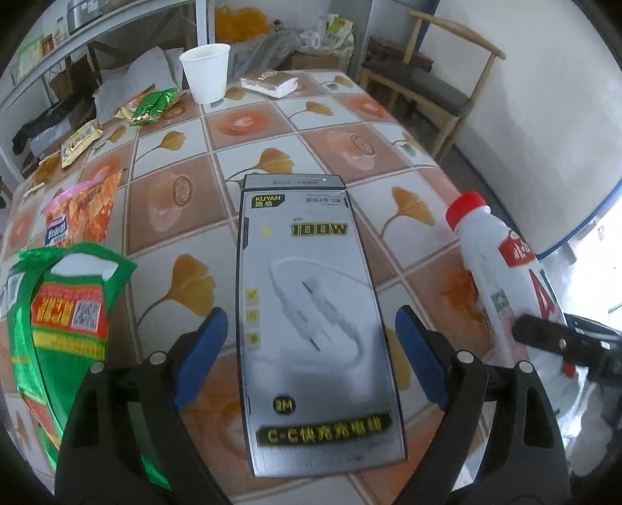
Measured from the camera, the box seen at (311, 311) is 0.121 m away.
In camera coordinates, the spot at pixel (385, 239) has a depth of 0.186 m.
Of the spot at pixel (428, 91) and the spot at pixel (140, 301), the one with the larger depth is the spot at pixel (428, 91).
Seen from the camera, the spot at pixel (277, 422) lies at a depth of 0.088 m.
